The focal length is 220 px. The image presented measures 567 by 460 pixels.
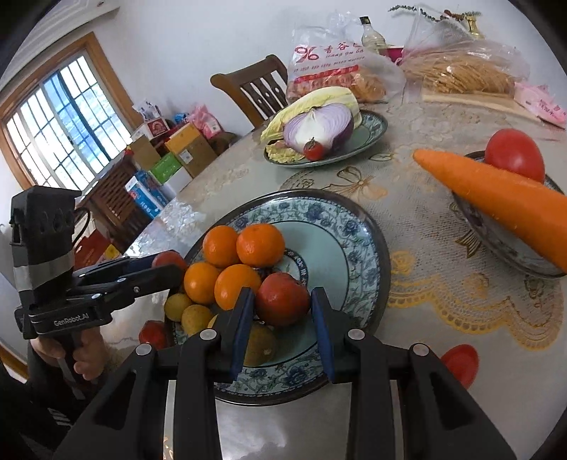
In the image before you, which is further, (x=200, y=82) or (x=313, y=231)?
(x=200, y=82)

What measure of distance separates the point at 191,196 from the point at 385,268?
332 mm

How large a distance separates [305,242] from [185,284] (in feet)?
0.321

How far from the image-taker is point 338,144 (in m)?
0.217

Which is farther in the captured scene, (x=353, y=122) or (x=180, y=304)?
(x=353, y=122)

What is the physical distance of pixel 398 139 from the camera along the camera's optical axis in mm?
228

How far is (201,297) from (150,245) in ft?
0.716

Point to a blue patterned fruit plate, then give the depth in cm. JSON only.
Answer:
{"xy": [358, 234], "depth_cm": 14.5}

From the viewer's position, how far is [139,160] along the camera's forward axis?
1.309 metres

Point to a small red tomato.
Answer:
(459, 364)

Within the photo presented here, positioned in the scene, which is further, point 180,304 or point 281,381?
point 180,304

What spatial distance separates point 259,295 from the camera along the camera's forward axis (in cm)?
11.3

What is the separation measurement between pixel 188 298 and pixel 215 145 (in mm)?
1708

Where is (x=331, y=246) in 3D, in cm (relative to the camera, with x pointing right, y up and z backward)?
(3.4, -0.6, -15.5)

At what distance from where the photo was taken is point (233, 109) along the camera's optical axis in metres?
1.358

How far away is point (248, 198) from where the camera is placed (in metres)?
0.260

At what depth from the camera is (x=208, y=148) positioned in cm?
158.5

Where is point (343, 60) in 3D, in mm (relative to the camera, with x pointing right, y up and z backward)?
(123, 368, -327)

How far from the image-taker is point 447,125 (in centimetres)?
21.4
